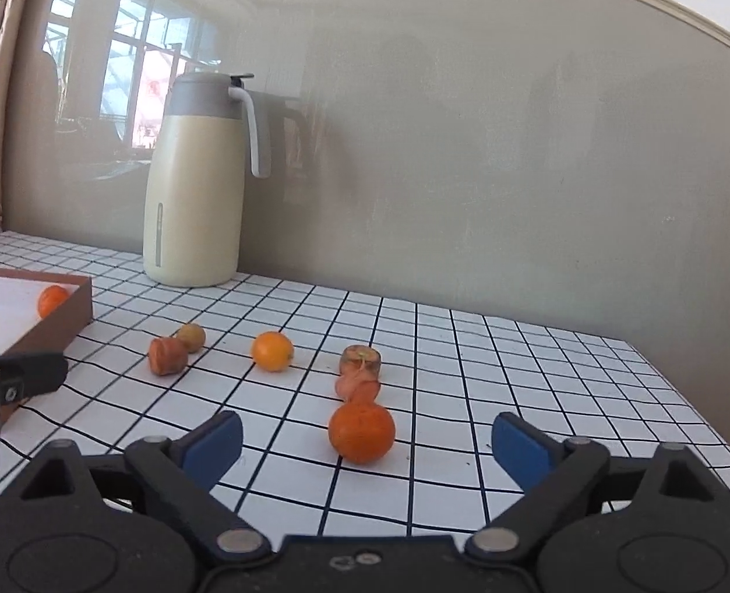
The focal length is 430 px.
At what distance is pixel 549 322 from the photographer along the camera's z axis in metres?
0.608

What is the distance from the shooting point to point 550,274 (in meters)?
0.591

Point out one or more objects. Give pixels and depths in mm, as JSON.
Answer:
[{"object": "cream thermos jug", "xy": [194, 180], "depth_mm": 479}, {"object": "reddish fruit", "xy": [167, 355], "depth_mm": 314}, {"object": "brown box", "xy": [66, 310], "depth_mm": 320}]

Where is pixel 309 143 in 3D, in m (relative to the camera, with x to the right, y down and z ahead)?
(-0.078, -0.215, 0.582)

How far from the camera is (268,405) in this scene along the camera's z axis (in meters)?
0.311

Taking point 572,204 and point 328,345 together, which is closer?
point 328,345

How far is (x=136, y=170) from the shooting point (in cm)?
62.3

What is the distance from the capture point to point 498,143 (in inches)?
21.73

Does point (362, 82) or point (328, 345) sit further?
point (362, 82)

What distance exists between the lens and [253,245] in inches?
24.77

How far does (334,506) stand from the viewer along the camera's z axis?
224 millimetres

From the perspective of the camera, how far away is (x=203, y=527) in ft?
0.187

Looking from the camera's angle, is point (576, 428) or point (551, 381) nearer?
point (576, 428)

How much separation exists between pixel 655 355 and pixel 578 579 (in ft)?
2.353

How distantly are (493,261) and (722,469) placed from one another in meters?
0.410

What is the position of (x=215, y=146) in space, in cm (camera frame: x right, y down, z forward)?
(-17.8, -18.1, 48.0)

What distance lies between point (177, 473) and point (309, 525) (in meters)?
0.159

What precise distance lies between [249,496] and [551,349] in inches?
16.30
